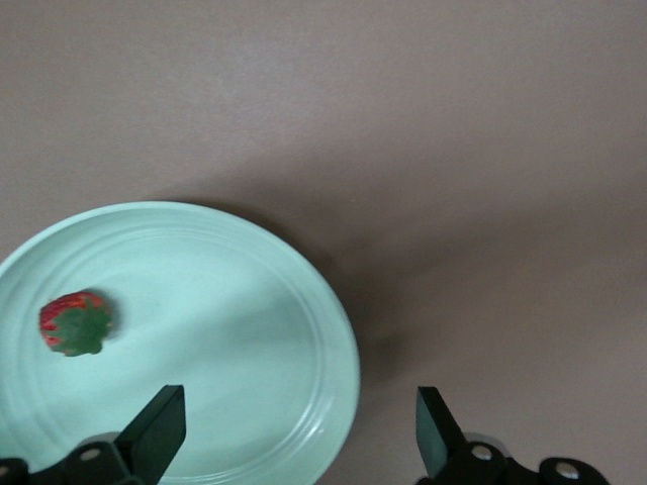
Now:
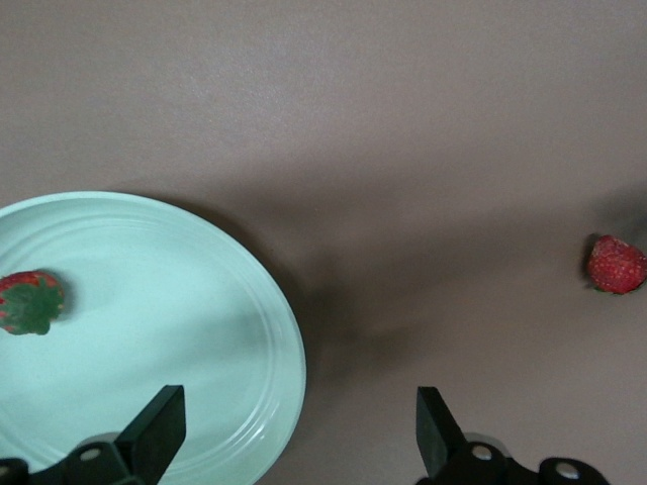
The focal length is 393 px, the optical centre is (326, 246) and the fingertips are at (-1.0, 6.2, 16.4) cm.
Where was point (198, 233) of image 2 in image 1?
[238, 235]
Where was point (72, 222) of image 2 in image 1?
[113, 236]
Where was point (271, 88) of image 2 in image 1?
[297, 81]
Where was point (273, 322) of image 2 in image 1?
[318, 316]
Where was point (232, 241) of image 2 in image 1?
[272, 238]
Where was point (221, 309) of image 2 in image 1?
[265, 309]
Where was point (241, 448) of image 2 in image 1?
[297, 448]
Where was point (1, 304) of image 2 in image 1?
[54, 331]
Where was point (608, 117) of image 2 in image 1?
out of view
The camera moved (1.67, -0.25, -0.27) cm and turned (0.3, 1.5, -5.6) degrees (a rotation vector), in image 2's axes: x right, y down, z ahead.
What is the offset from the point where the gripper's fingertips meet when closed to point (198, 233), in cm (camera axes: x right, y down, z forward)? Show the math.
In image 1: (238, 235)
Lens distortion: small
Corrected for the turn = (238, 235) rotated by (-0.3, -1.5, 5.6) degrees = (229, 228)
Shift in x = 229 - 198 = 31 px
Pixels from centre = 229 - 326 = -97 px
Depth = (focal length * move right - pixels from centre * move ahead) / shift = (393 * 1.67 - (-97) * (-0.27)) / 31 = (656.31 - 26.19) / 31 = 630.12 / 31 = 20.3 cm
Right of the camera = (x - centre x) * depth / focal length = (198 - 326) * 20.3 / 393 = -6.6 cm
Down from the camera = (y - centre y) * depth / focal length = (233 - 246) * 20.3 / 393 = -0.7 cm
From the fingertips = (right, down, depth) - fingertips = (-6.6, -0.7, 20.3) - (-1.0, 6.2, 16.4) = (-5.6, -6.9, 3.9) cm
Would closing now pinch that exact spot? no
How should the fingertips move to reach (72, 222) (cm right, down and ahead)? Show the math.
In image 1: (113, 236)
Lens distortion: small
Corrected for the turn = (113, 236) rotated by (-0.3, -1.5, 5.6) degrees = (102, 216)
Shift in x = 102 - 72 = 30 px
Pixels from centre = 102 - 326 = -224 px
Depth = (focal length * move right - pixels from centre * move ahead) / shift = (393 * 1.67 - (-224) * (-0.27)) / 30 = (656.31 - 60.48) / 30 = 595.83 / 30 = 19.9 cm
Right of the camera = (x - centre x) * depth / focal length = (72 - 326) * 19.9 / 393 = -12.9 cm
Down from the camera = (y - centre y) * depth / focal length = (222 - 246) * 19.9 / 393 = -1.2 cm
From the fingertips = (right, down, depth) - fingertips = (-12.9, -1.2, 19.9) - (-1.0, 6.2, 16.4) = (-11.9, -7.4, 3.5) cm
Would closing now pinch that exact spot? no
